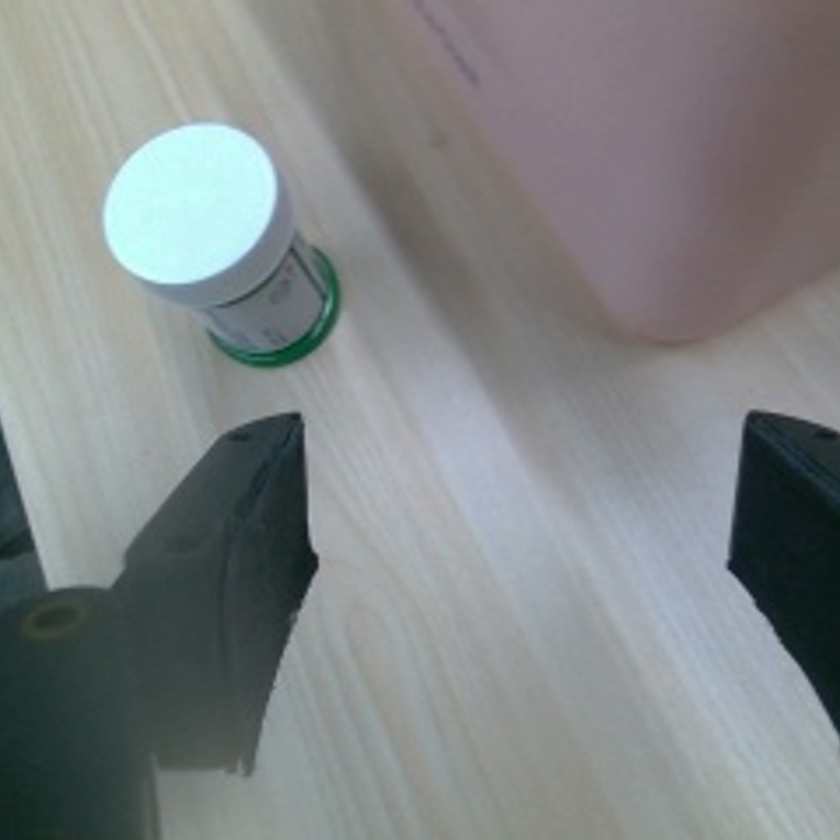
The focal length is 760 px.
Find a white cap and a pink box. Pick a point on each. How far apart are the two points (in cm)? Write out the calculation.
White cap: at (201, 225), depth ≈ 16.4 cm
Pink box: at (729, 134), depth ≈ 12.1 cm
Difference across the image ≈ 9.8 cm
Depth difference = 16.4 - 12.1 = 4.3 cm
Distance = √(difference across the image² + depth difference²) = √(9.8² + 4.3²) = 10.7 cm
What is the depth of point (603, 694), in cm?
17.8
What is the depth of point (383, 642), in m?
0.187
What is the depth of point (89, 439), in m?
0.213
